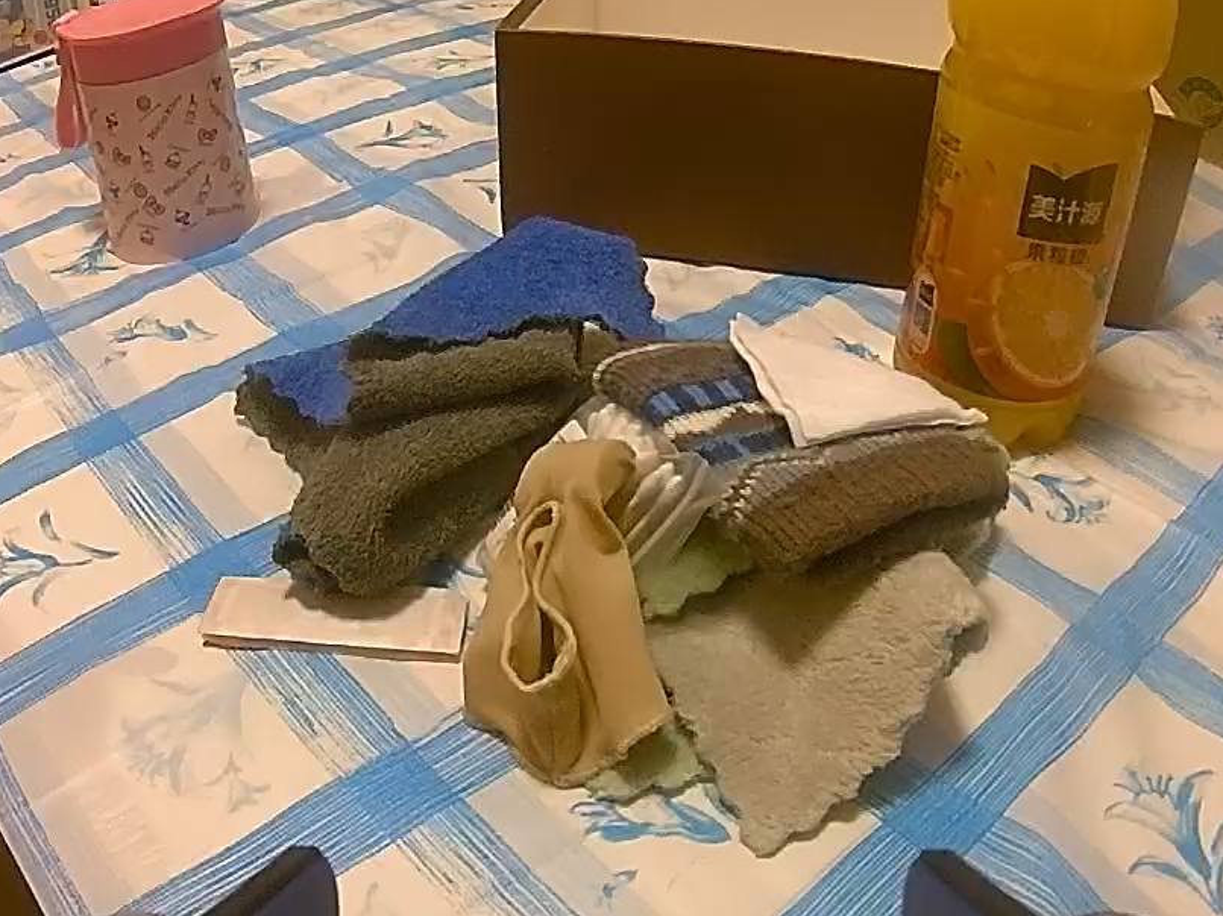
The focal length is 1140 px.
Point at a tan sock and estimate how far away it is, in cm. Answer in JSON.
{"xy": [563, 681], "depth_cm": 31.5}
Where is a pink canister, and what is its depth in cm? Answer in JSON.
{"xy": [150, 100], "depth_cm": 50.1}
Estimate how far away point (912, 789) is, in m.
0.331
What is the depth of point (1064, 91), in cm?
35.4
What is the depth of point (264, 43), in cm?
83.8
